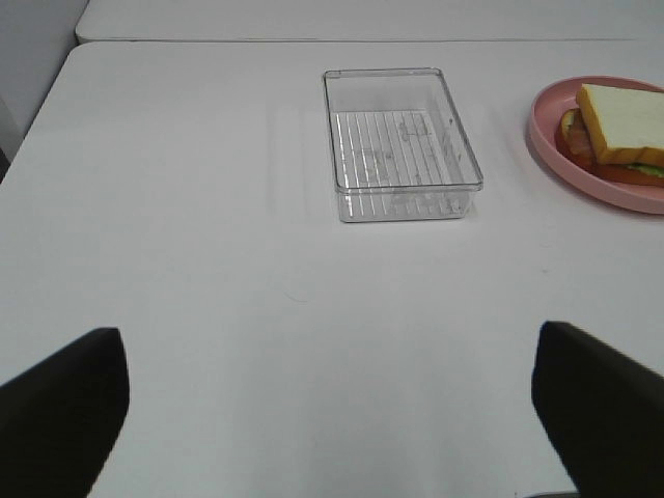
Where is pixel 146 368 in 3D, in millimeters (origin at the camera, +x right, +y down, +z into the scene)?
(-135, 105, 379)

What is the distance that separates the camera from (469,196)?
0.465m

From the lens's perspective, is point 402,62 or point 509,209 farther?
point 402,62

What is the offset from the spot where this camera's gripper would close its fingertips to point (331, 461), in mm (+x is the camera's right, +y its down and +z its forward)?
(1, 123, 218)

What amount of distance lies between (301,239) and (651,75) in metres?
0.523

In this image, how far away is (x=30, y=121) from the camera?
1.872 ft

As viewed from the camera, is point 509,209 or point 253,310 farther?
point 509,209

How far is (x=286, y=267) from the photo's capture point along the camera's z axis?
0.445 meters

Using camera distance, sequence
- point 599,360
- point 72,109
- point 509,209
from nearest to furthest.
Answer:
point 599,360 → point 509,209 → point 72,109

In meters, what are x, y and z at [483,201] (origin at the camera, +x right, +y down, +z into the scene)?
(0.152, -0.024, 0.506)

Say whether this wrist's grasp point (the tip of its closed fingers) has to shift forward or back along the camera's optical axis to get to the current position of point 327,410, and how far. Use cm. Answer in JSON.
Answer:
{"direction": "forward", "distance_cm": 24.1}

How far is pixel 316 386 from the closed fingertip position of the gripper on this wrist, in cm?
26.6

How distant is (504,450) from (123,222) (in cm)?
36.6

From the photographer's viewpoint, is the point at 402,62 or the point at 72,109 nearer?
the point at 72,109

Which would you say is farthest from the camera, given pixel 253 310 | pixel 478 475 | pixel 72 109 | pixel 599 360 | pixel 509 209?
pixel 72 109

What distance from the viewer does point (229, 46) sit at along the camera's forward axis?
0.685 m

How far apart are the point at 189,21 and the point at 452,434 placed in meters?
0.633

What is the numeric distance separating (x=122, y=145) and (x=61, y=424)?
49.7cm

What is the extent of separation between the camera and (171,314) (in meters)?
0.410

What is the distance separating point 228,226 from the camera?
0.474m

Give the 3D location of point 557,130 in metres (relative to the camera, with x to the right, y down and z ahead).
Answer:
(0.248, -0.105, 0.563)

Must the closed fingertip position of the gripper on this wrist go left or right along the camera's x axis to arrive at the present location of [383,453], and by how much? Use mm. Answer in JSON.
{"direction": "right", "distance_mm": 35}

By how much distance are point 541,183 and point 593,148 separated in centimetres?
5.9

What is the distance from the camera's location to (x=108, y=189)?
0.501 metres

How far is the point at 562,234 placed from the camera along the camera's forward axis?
1.571 ft

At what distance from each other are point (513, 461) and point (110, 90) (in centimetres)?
56.2

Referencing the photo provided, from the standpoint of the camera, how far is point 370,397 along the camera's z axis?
0.368 metres
